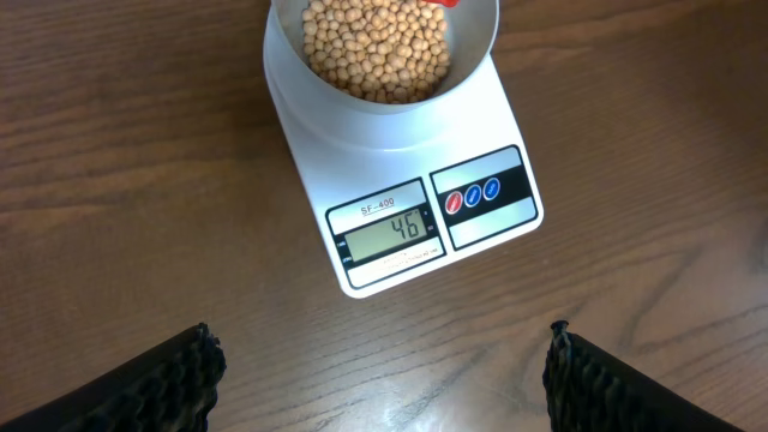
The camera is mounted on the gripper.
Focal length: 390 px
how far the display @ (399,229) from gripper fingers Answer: 164 millimetres
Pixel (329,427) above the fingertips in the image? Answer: no
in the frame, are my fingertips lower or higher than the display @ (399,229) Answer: lower
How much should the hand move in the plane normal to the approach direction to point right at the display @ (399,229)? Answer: right by 8 millimetres, down by 49 millimetres
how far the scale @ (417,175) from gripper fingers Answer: 175 millimetres
